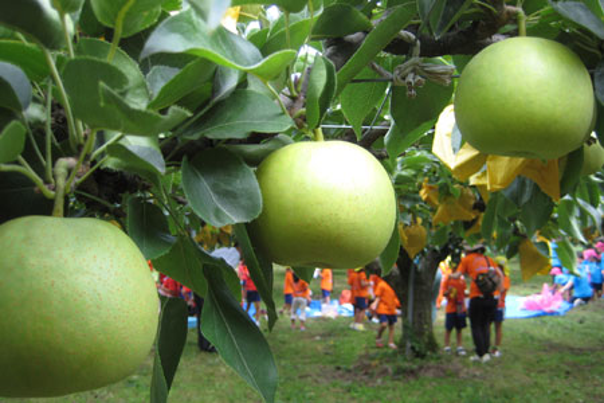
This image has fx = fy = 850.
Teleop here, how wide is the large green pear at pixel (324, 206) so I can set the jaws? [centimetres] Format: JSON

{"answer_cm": 9.7}

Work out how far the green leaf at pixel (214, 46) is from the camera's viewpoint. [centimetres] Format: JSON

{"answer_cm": 60.5}

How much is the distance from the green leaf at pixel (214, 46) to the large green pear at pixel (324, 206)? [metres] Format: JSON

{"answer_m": 0.140}

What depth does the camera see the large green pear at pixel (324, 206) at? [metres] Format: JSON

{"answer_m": 0.619}

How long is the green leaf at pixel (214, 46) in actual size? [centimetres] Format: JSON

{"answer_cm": 9.8}

